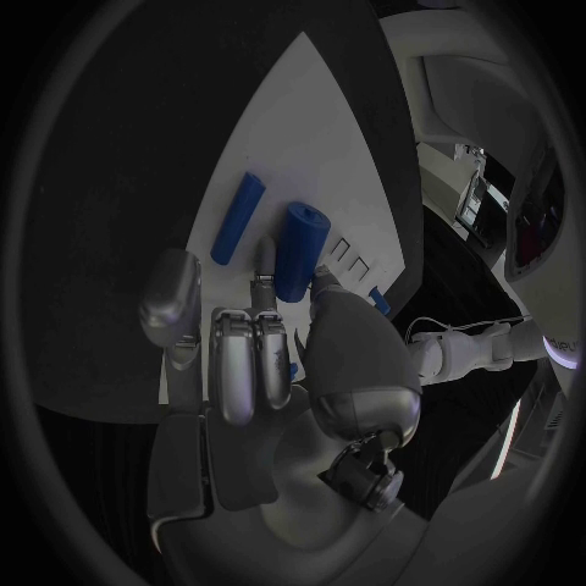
### For this image, determine the depth of the short blue plastic cylinder seen at 298,248. Use millimeters. (Use "skip" if it's out of view.)
~112 mm.

### Depth to the surface at 416,195, please. Use millimeters.
~195 mm.

### How long would a straight line from the longer blue rod seen at 238,219 to the surface at 336,154 be? Use millimeters. (Use "skip" if it's out of view.)
~85 mm.

